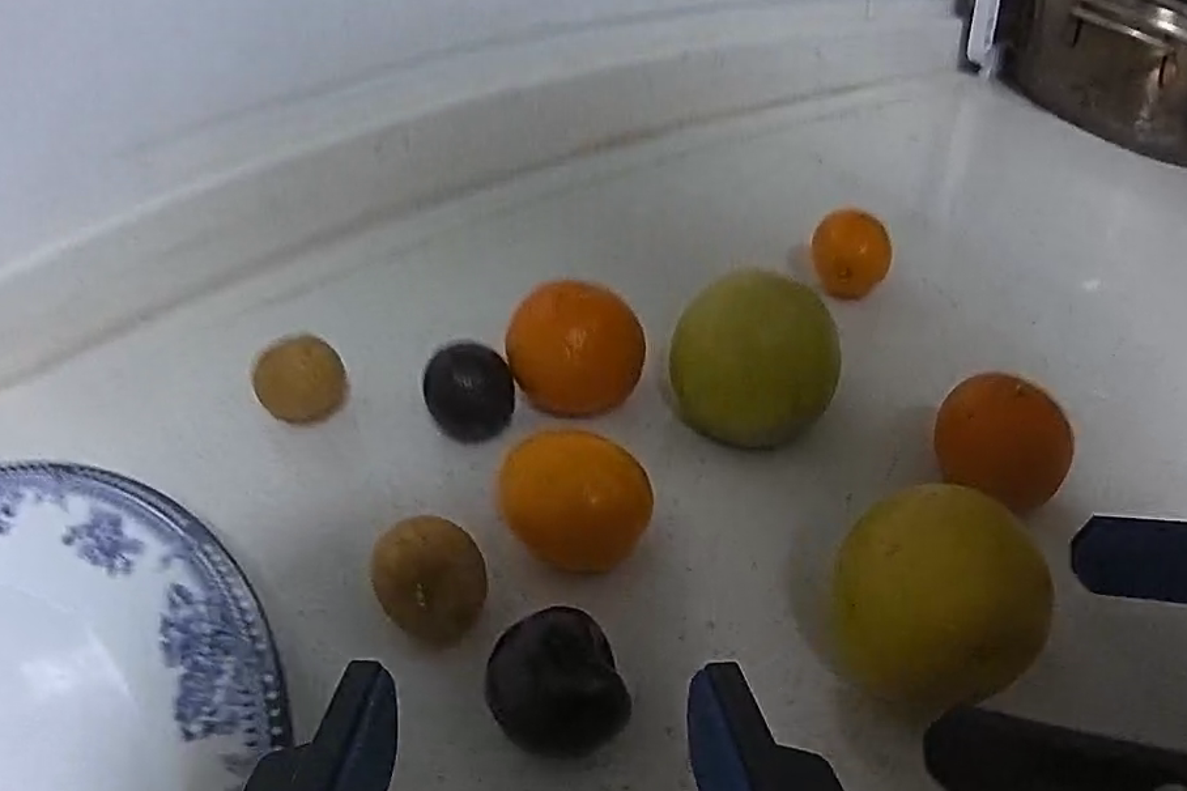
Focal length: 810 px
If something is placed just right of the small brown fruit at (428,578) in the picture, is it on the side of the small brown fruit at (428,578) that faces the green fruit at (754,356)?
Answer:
yes
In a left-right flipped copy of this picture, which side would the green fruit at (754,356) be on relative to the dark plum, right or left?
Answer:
left
